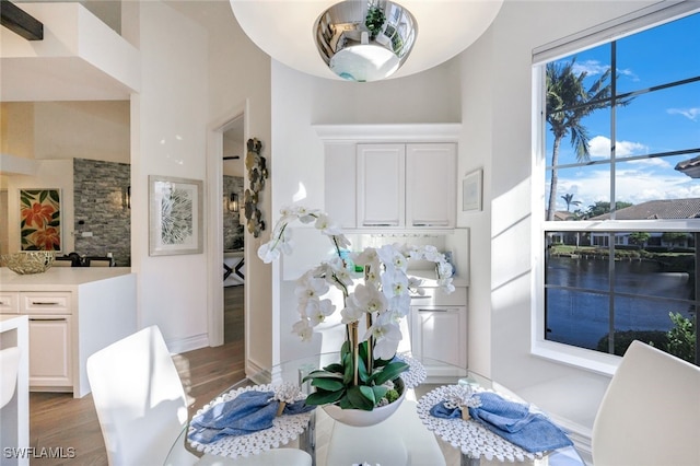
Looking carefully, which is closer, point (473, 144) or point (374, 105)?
point (473, 144)

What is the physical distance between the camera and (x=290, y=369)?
1.59m

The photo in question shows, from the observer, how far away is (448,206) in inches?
113

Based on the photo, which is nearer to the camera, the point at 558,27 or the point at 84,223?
the point at 558,27

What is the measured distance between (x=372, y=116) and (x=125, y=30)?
270 cm

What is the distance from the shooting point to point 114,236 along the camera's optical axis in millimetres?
6141

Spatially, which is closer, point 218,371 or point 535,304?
point 535,304

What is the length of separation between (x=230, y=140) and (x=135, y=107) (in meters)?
3.68

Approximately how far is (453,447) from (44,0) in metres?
4.81

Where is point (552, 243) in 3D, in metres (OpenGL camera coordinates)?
(1.40, -0.07, -2.15)

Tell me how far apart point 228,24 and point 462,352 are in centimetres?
396

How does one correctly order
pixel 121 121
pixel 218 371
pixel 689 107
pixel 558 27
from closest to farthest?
pixel 689 107
pixel 558 27
pixel 218 371
pixel 121 121

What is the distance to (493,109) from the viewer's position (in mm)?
2217

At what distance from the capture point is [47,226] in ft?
18.5

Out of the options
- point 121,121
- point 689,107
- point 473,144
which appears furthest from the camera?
point 121,121

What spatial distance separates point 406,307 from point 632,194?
191 centimetres

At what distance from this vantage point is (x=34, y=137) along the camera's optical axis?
5512 millimetres

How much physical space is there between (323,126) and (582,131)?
6.40 feet

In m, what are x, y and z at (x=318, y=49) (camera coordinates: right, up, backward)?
(-0.10, 0.57, -0.97)

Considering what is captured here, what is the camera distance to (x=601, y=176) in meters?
1.96

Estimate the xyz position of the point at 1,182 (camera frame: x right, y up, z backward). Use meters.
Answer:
(-6.38, 0.93, -5.72)

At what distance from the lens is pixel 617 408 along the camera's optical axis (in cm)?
108

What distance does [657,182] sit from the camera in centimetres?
176
